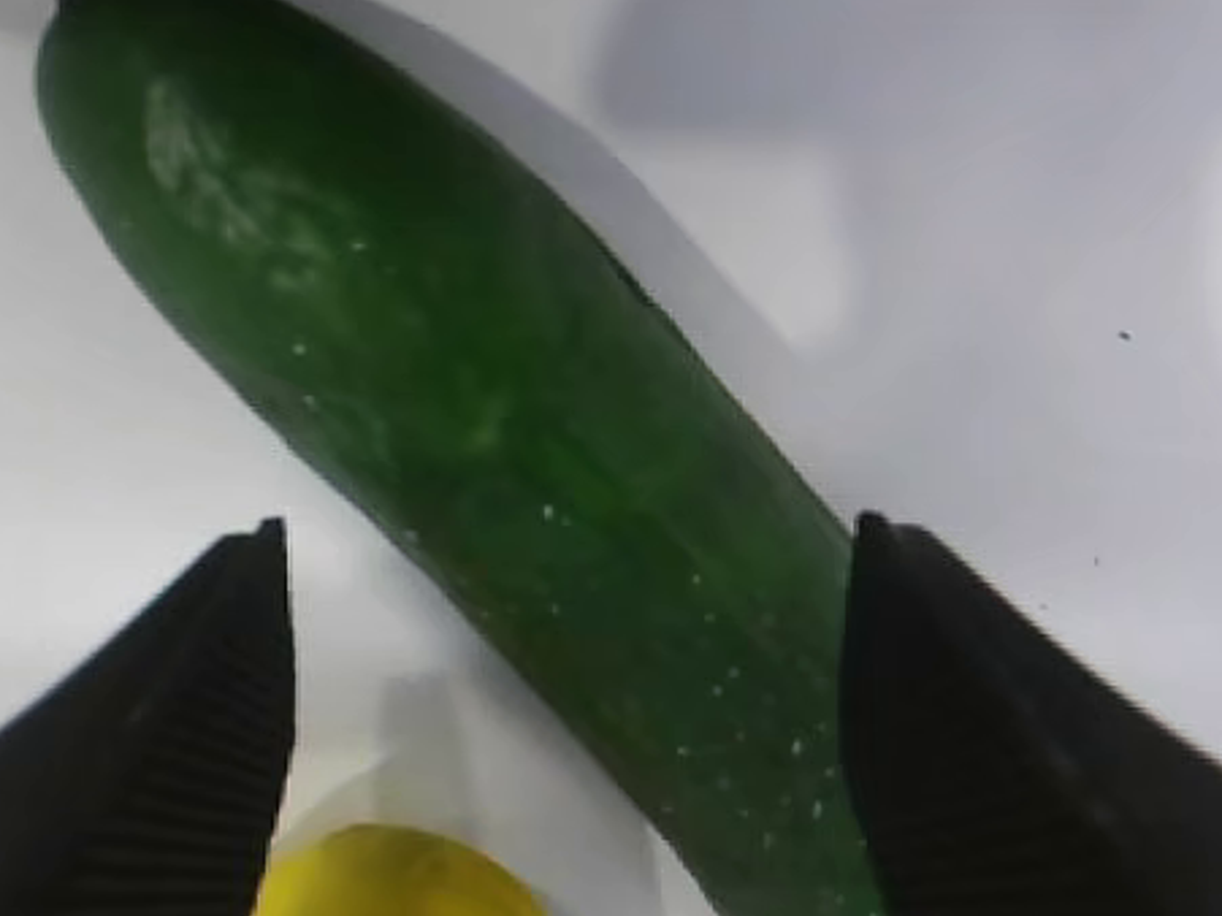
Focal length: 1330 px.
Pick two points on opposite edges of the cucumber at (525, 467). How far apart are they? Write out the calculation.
True size ≈ 3.8 cm
Endpoints: (420, 565), (675, 330)
Size in the image = √((675 - 420)² + (565 - 330)²) = 347 px
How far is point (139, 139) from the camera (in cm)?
12.4
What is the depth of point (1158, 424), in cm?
22.2
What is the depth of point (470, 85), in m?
0.166
